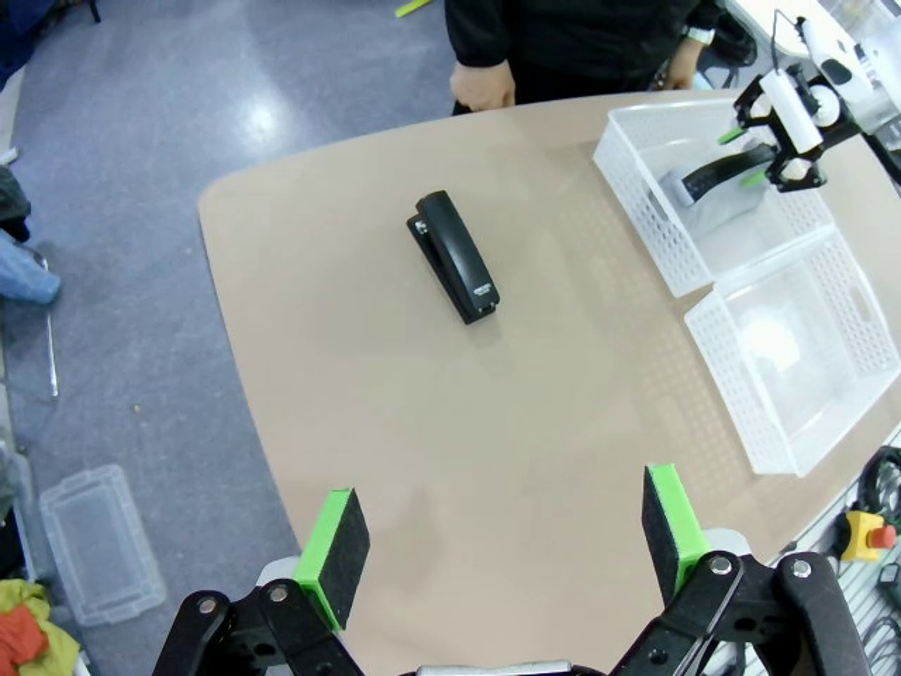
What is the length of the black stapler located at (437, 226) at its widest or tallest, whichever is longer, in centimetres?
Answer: 11.7 cm
